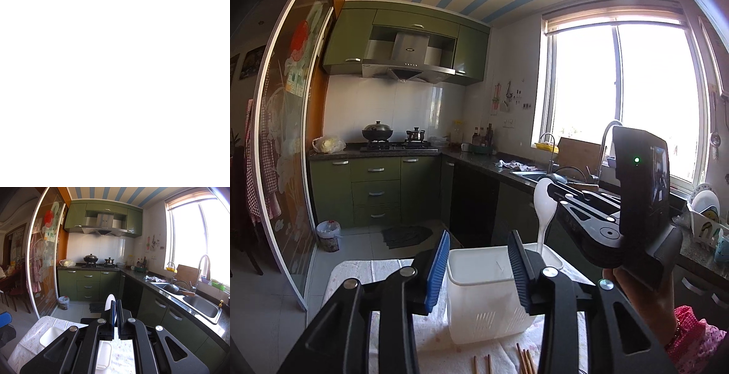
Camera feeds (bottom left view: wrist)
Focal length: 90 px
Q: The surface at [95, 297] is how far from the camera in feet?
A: I'd estimate 6.0 feet.
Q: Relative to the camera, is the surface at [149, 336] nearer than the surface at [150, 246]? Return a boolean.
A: true
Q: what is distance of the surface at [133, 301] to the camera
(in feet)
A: It's roughly 3.8 feet from the lens.
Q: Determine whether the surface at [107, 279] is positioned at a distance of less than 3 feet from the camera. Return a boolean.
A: false
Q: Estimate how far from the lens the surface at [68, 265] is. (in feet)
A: Depth: 5.2 feet.
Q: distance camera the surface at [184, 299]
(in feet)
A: I'd estimate 1.8 feet.
